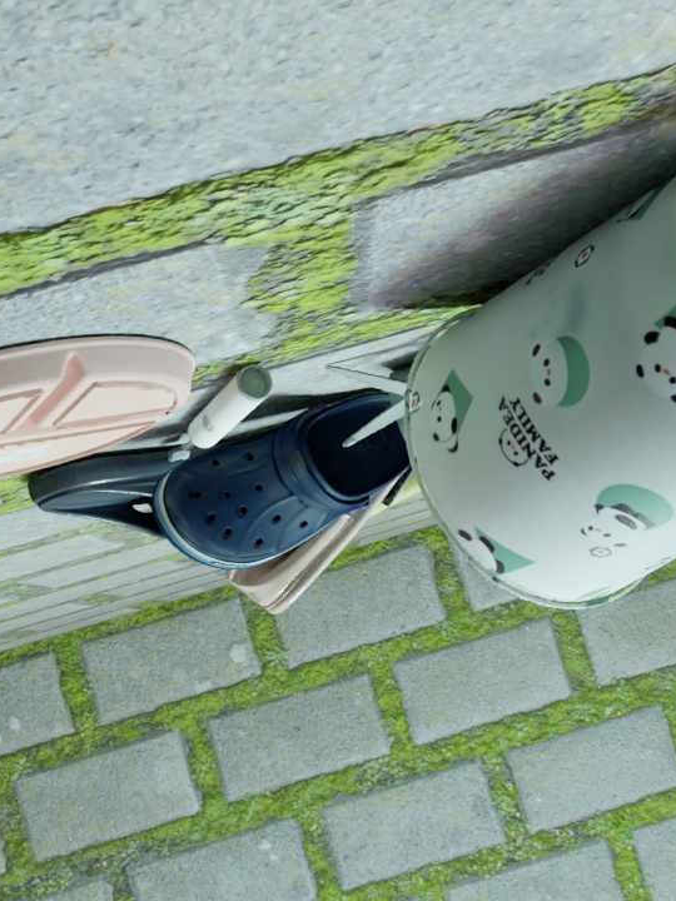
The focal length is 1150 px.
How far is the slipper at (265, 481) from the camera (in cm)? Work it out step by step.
Edge pixels: (162, 533), (403, 438)
Physical size across the line of sight ~ 21.7 cm
Size in the image = sqrt((403 - 162)**2 + (533 - 438)**2) = 259 px
Distance from the camera = focal length * physical size / size in the image = 1150 * 21.7 / 259 = 96.4 cm
